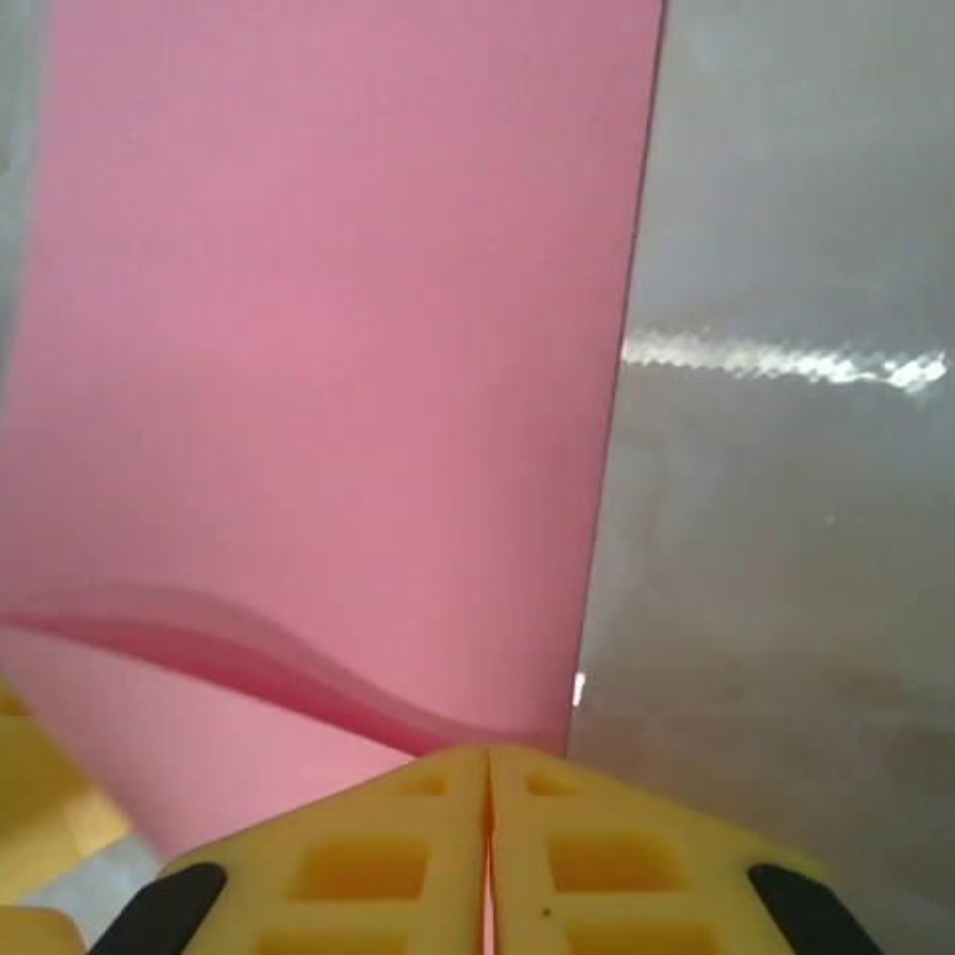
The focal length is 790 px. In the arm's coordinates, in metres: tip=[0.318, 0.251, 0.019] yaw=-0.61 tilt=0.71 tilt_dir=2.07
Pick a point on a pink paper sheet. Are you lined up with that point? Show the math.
Pink paper sheet: pixel (295, 476)
Going straight down, the gripper lands at: (537, 751)
Offset right in the image ~ -0.043 m
Offset up in the image ~ 0.032 m
Image right, in the arm's axes = (cos(yaw), sin(yaw)) = (cos(-0.61), sin(-0.61)) = (0.820, -0.573)
Image up, in the arm's axes = (-sin(yaw), cos(yaw)) = (0.573, 0.820)
Move = offset right * image right + offset up * image up = -0.043 * (0.820, -0.573) + 0.032 * (0.573, 0.820) = (-0.017, 0.051) m
New position = tip + move = (0.318, 0.251) + (-0.017, 0.051) = (0.301, 0.302) m
Length of the move = sqrt((-0.017)**2 + 0.051**2) = 0.054 m
Lined up (within 0.02 m)? 0.054 >= 0.02, so no
